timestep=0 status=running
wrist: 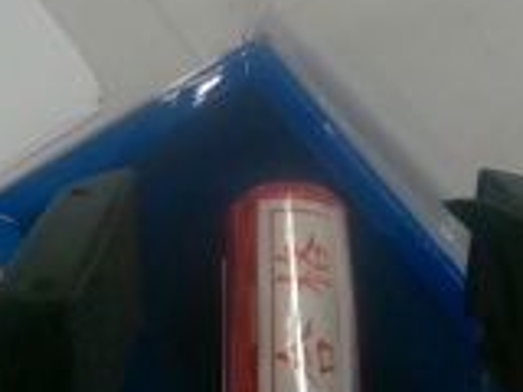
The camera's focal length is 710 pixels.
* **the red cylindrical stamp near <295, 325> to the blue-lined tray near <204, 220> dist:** 6.6 centimeters.
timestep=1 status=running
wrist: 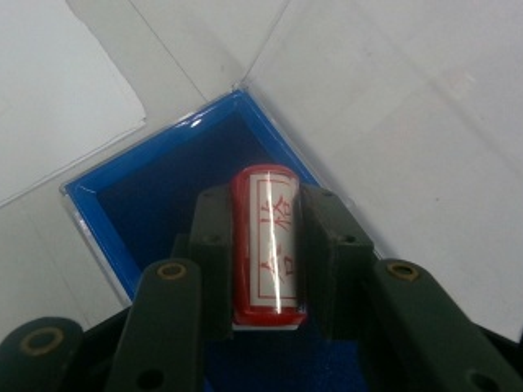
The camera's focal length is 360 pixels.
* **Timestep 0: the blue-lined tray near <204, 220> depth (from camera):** 16.1 centimeters.
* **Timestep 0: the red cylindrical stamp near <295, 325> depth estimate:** 9.8 centimeters.
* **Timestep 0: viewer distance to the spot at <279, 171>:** 16.6 centimeters.
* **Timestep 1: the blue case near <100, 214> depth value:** 12.6 centimeters.
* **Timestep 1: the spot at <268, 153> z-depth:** 14.6 centimeters.
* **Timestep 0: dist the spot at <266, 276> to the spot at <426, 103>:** 10.4 centimeters.
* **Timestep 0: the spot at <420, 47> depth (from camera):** 19.6 centimeters.
